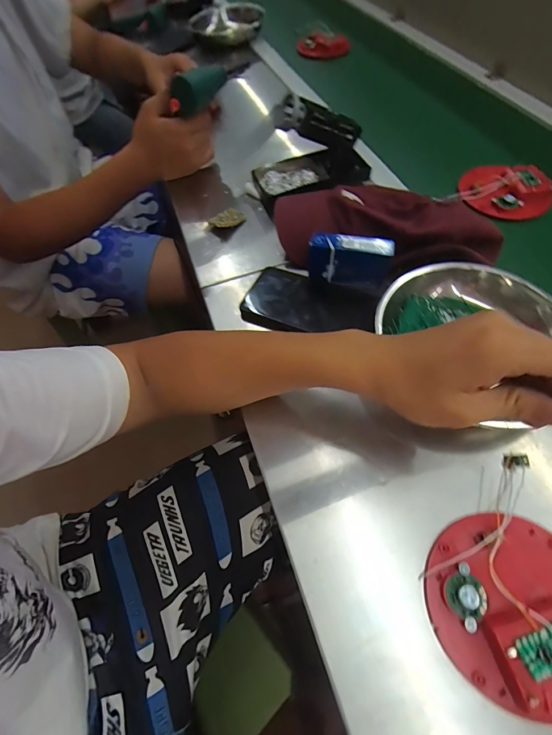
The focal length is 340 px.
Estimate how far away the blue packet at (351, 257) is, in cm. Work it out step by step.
Edge pixels: (308, 257), (390, 265)
Real size ≈ 9.6 cm
Size in the image = √((390 − 308)² + (265 − 257)²) = 82 px
Distance from the camera = focal length × real size / size in the image = 340 × 9.6 / 82 = 39.8 cm
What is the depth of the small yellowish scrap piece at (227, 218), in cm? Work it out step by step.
Edge pixels: (211, 229), (242, 212)
Real size ≈ 4.9 cm
Size in the image = √((242 − 211)² + (229 − 212)²) = 35 px
Distance from the camera = focal length × real size / size in the image = 340 × 4.9 / 35 = 47.6 cm
